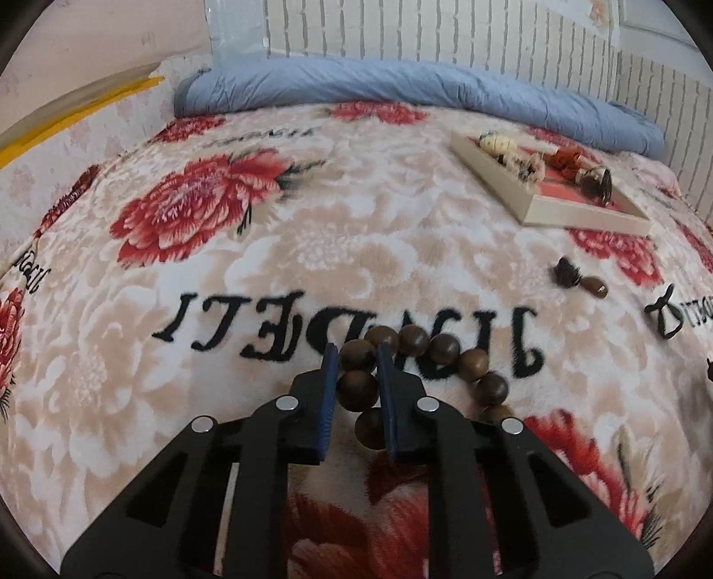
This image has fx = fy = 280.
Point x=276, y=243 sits 226 mm from the camera.
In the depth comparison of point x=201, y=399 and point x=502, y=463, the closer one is point x=502, y=463.
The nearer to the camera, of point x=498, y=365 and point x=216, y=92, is point x=498, y=365.
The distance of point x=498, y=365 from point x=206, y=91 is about 1022 mm.
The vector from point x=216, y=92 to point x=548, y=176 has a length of 941 mm.
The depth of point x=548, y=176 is 364 mm.
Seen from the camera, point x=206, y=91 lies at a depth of 634 mm.
